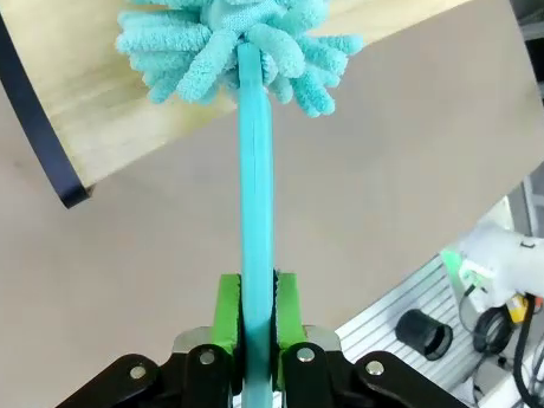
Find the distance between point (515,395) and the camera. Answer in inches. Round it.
about 37 in
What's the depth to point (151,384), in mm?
about 100 mm
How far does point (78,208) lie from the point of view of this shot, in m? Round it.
about 0.49 m
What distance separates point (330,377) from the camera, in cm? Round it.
about 11 cm
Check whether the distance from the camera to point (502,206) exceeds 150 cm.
nope
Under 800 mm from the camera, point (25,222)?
yep
